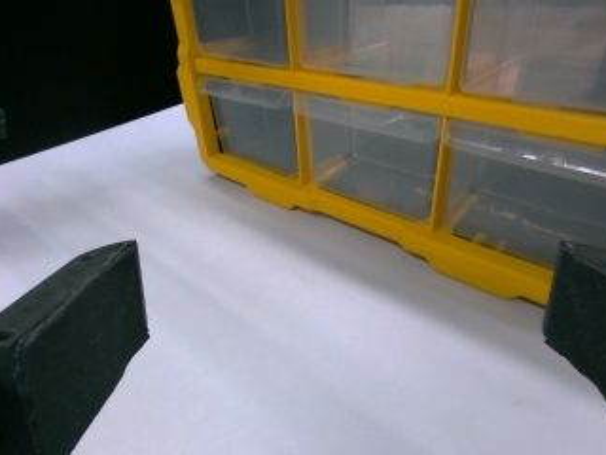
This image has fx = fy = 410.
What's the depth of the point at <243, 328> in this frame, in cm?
About 25cm.
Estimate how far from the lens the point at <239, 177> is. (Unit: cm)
About 39cm.
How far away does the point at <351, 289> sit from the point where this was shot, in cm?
About 27cm.
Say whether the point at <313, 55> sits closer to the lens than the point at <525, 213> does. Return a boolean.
False
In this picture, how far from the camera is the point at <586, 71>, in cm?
About 19cm.
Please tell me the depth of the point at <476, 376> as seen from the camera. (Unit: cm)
About 21cm.
